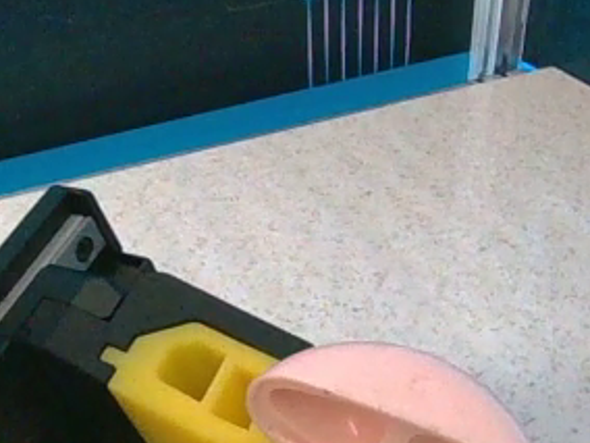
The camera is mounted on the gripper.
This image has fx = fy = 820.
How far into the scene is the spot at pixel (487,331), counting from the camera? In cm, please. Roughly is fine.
50 centimetres, roughly.
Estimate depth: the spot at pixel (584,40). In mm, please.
Estimated at 777 millimetres.
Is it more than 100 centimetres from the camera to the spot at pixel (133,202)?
No.
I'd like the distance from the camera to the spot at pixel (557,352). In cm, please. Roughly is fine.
Its depth is about 48 centimetres.
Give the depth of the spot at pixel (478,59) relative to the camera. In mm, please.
I'd estimate 868 millimetres.
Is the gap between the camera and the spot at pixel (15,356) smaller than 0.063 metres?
No.
